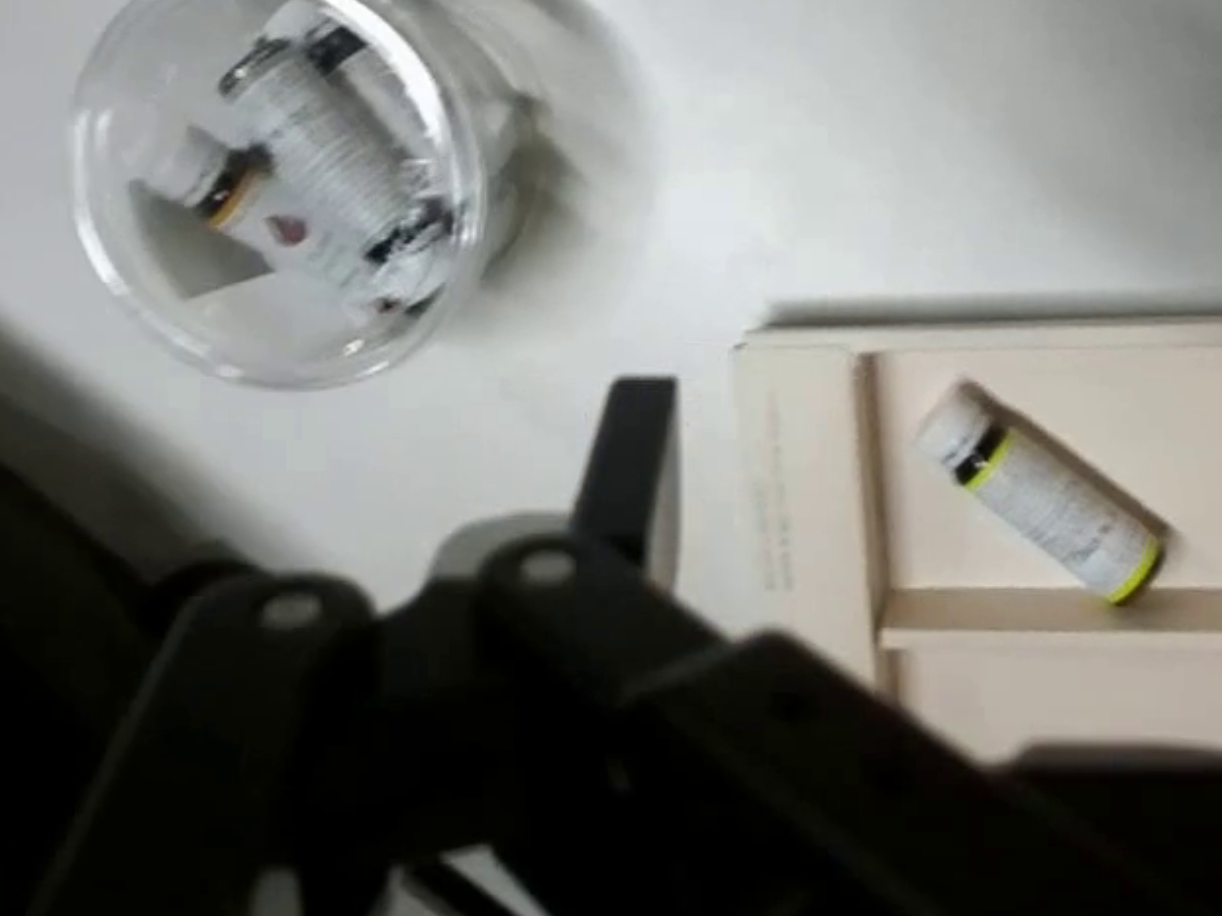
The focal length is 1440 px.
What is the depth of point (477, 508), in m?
0.472
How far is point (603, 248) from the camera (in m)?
0.449
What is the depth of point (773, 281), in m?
0.442
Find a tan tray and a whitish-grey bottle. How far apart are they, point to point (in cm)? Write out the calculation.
Tan tray: at (797, 483), depth ≈ 42.2 cm
Whitish-grey bottle: at (1064, 510), depth ≈ 41.6 cm
Difference in the image plane ≈ 7.8 cm
Depth difference = 42.2 − 41.6 = 0.6 cm
Straight-line distance = √(difference in the image plane² + depth difference²) = √(7.8² + 0.6²) = 7.8 cm
